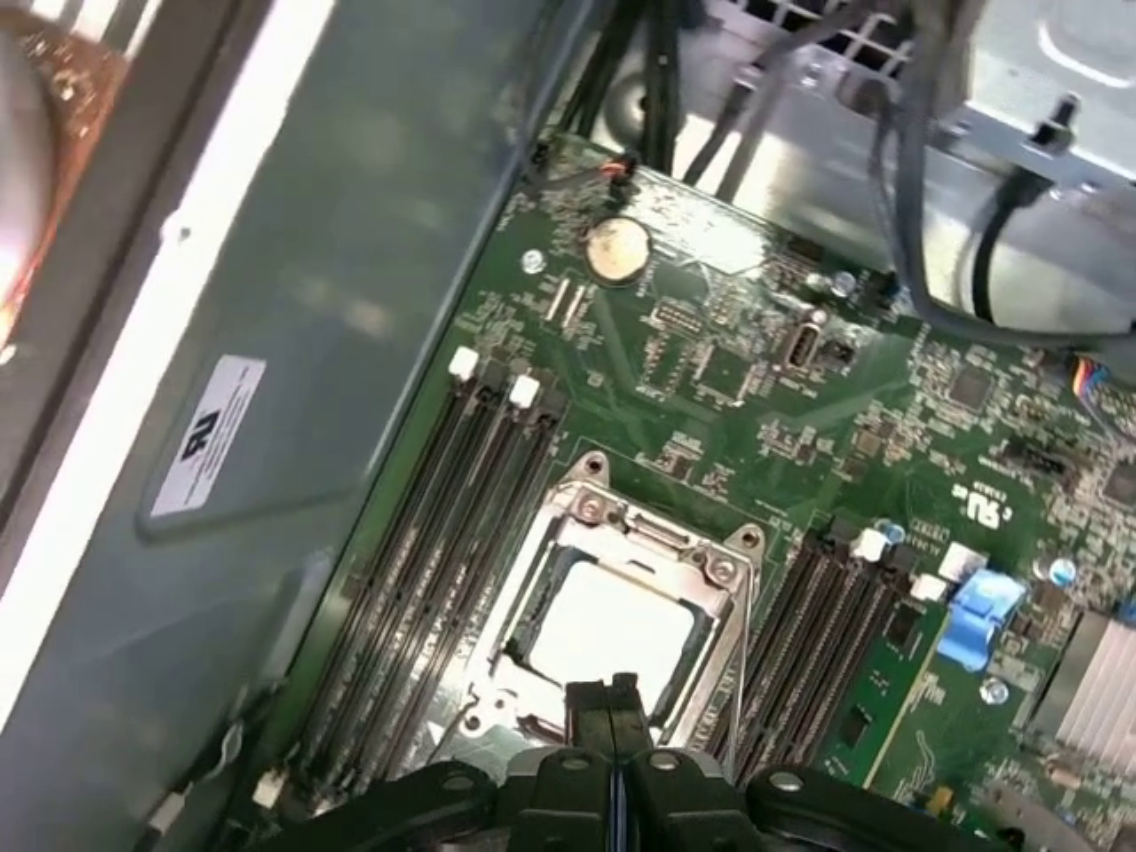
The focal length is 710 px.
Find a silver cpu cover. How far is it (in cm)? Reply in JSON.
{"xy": [616, 590], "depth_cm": 22.2}
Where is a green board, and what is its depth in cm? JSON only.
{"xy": [723, 435], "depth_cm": 22.9}
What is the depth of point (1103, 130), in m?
0.14
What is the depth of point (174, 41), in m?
0.08
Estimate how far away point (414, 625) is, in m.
0.23
